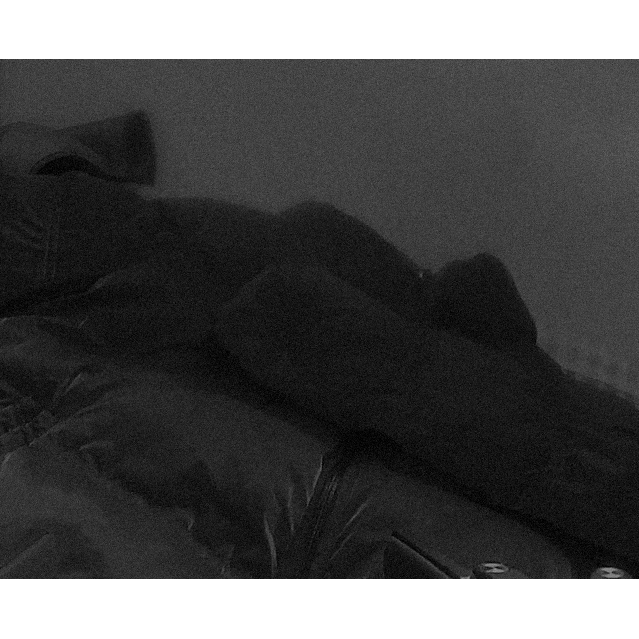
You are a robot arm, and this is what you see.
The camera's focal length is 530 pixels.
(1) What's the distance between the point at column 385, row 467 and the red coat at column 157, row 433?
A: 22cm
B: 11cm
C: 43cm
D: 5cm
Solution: B
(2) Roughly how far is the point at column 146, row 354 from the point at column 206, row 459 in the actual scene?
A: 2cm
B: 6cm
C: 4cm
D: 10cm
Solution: D
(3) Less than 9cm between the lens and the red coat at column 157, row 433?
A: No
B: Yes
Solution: A
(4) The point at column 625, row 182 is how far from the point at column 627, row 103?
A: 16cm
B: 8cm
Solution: B
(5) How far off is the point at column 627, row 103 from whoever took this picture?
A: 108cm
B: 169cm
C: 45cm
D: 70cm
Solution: C
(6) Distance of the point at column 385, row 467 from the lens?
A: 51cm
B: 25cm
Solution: B
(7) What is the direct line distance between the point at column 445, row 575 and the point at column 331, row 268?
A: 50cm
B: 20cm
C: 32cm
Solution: C
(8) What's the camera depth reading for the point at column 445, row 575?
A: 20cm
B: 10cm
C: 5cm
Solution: B
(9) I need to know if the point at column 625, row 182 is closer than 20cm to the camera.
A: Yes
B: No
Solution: B
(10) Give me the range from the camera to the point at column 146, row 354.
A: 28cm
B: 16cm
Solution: A
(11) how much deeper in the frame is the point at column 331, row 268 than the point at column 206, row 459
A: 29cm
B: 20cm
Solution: B
